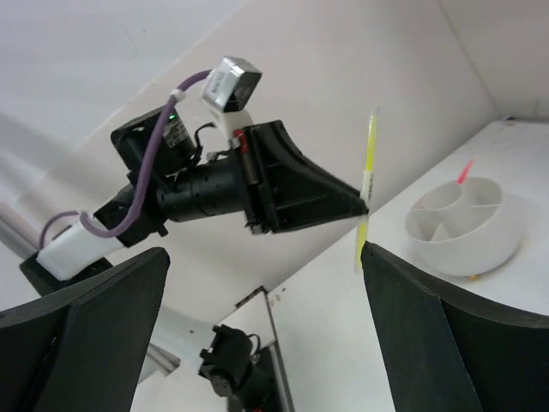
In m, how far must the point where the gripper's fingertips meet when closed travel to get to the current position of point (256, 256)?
0.73

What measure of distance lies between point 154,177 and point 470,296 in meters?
0.31

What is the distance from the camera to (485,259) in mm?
471

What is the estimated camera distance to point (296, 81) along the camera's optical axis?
762 millimetres

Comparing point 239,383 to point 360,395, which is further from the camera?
point 239,383

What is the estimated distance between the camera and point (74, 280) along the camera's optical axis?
45.1cm

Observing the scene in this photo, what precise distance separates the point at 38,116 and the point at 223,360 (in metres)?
0.65

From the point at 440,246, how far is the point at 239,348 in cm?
34.5

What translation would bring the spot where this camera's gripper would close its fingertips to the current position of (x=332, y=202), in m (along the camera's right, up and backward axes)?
(0.055, 0.025, -0.153)

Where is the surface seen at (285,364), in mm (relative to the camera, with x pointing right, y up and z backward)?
(16, -287, -619)

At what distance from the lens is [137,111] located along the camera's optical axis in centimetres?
74.0

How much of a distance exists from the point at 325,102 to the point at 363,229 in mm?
540

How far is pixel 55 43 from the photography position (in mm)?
691

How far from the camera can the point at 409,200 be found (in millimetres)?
773

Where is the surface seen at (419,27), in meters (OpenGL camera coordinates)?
(0.324, 0.411, -0.761)

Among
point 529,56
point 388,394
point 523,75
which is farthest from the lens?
point 523,75

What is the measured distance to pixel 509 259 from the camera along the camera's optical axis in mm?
492

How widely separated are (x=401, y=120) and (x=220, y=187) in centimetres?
63.7

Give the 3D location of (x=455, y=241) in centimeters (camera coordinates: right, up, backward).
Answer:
(24.6, -4.6, -46.2)

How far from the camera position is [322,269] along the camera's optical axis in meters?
0.79

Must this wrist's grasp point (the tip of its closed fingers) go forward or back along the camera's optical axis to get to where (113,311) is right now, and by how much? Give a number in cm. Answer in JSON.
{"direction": "back", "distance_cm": 4.9}

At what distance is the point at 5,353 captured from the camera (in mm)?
61

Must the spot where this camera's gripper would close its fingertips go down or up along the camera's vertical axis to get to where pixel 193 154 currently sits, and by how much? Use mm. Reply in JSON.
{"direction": "up", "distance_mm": 74}

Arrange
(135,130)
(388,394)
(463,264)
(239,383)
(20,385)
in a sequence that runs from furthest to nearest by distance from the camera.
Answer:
(239,383)
(463,264)
(388,394)
(135,130)
(20,385)

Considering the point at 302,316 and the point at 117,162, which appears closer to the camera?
the point at 302,316

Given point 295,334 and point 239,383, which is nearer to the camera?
point 239,383

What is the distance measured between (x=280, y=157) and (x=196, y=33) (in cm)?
56.2
